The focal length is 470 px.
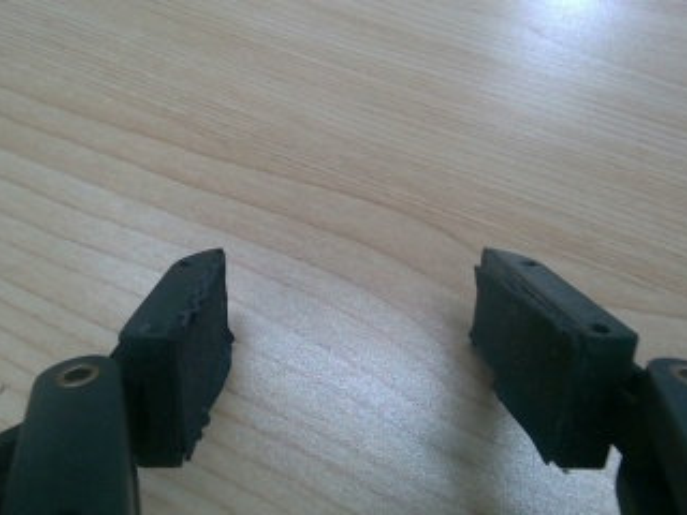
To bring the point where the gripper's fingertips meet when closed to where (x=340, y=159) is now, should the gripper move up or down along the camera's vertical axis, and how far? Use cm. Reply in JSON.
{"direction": "up", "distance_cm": 3.5}

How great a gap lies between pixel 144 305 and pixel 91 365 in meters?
0.012

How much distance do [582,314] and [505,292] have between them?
15 millimetres

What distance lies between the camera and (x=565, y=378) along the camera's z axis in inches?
2.67

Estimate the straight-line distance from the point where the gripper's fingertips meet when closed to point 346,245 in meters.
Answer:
0.014

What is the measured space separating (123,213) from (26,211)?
0.028 metres

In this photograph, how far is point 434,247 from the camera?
0.406 ft

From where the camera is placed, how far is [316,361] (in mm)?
107

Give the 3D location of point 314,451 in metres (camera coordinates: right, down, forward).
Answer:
(-0.006, 0.041, 0.097)

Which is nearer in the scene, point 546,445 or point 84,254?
point 546,445

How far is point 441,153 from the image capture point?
141 millimetres

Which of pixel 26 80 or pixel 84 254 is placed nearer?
pixel 84 254

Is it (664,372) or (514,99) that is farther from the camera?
(514,99)

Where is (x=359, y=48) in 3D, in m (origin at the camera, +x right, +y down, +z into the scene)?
(0.005, -0.074, 0.165)

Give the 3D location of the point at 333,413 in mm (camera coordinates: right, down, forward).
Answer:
(-2, 34, 101)

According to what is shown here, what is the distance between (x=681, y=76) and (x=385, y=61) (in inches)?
3.89

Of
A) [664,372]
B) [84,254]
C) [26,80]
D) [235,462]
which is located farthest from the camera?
[26,80]

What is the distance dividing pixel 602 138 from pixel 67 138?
0.164m

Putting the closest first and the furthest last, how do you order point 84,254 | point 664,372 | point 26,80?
point 664,372, point 84,254, point 26,80

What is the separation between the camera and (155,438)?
2.59 inches

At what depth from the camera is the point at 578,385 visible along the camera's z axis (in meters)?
0.066

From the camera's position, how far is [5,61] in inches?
6.12

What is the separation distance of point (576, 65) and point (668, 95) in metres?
0.030

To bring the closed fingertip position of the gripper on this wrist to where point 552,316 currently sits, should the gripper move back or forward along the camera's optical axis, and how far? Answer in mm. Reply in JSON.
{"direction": "back", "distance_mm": 41}

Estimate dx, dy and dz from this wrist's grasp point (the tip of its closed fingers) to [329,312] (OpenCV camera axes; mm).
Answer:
(-5, 7, 0)

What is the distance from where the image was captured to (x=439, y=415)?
10.2cm

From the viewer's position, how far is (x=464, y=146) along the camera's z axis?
142 mm
